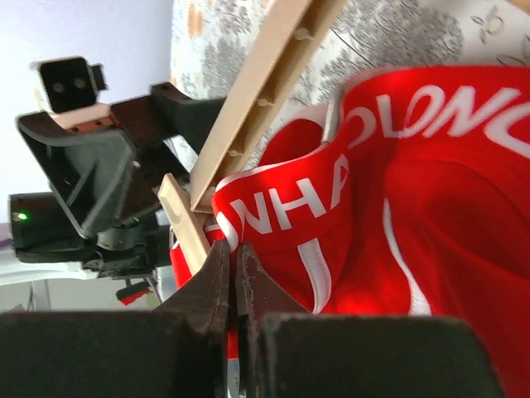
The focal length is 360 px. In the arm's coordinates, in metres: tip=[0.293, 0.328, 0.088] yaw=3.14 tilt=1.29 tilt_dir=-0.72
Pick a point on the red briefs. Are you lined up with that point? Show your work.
Red briefs: at (462, 207)
Where the gripper would land if it went straight down: (347, 231)
Error right in the image ~ 0.042 m
Error up in the image ~ 0.018 m
Image right, in the arm's axes = (cos(yaw), sin(yaw)) = (cos(3.14), sin(3.14)) = (-1.000, 0.002)
Image up, in the arm's axes = (-sin(yaw), cos(yaw)) = (-0.002, -1.000)
Move = error right * image right + error up * image up = 0.042 * (-1.000, 0.002) + 0.018 * (-0.002, -1.000) = (-0.042, -0.018) m
Goal = tip + move = (0.293, 0.328) + (-0.042, -0.018) = (0.251, 0.310) m
Distance to move = sqrt((-0.042)**2 + (-0.018)**2) = 0.046 m
Lined up (within 0.02 m)? 0.046 >= 0.02, so no
